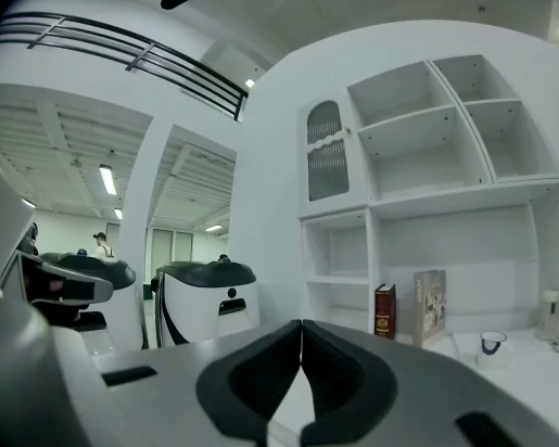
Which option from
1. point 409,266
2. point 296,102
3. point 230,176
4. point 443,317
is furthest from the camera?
point 230,176

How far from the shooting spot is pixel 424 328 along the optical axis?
34.7 cm

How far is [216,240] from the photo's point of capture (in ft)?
24.009

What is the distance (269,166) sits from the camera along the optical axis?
4.645ft

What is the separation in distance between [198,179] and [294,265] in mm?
2896

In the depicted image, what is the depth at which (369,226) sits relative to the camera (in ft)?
1.639

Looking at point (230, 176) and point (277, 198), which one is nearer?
point (277, 198)

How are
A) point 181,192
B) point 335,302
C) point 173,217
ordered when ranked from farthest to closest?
1. point 173,217
2. point 181,192
3. point 335,302

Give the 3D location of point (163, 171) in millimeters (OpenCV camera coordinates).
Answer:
(-2140, -967, 2727)

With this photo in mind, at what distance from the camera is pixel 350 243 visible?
0.763 meters

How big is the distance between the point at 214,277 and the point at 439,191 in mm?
996

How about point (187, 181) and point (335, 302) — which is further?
point (187, 181)

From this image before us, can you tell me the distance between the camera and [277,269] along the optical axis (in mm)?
1138

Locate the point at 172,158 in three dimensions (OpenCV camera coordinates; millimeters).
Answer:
(-1757, -1063, 2428)

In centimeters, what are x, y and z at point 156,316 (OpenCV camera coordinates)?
(-79.0, 55.5, 83.0)

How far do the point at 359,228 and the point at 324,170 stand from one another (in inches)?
12.99

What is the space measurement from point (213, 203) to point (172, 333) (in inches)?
156.06

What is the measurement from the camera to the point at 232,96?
7.672 feet

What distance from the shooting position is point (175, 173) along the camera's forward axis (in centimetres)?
257.1

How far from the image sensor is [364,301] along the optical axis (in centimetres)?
65.6

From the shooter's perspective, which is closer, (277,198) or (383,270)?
(383,270)

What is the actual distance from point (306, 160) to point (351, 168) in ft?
0.782

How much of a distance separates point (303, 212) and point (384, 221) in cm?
38.8
